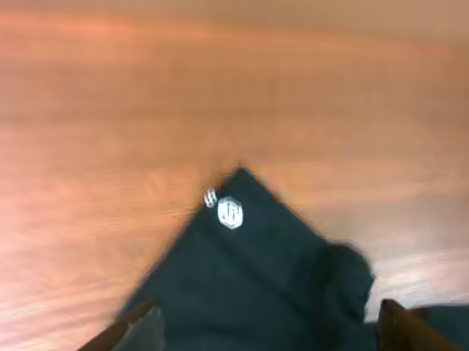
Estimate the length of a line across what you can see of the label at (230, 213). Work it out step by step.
Actual size ≈ 2.3 cm
Opposite edges: (230, 197), (230, 228)
Apparent size = 228 − 197 = 31 px
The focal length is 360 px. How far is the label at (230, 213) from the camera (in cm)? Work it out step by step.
Distance = focal length × actual size / apparent size = 360 × 2.3 / 31 = 26.7 cm
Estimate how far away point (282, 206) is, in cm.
28.6
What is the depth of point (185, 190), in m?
0.27
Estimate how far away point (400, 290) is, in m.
0.30
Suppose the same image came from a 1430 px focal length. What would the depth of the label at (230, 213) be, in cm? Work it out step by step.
Distance = focal length × actual size / apparent size = 1430 × 2.3 / 31 = 106.1 cm
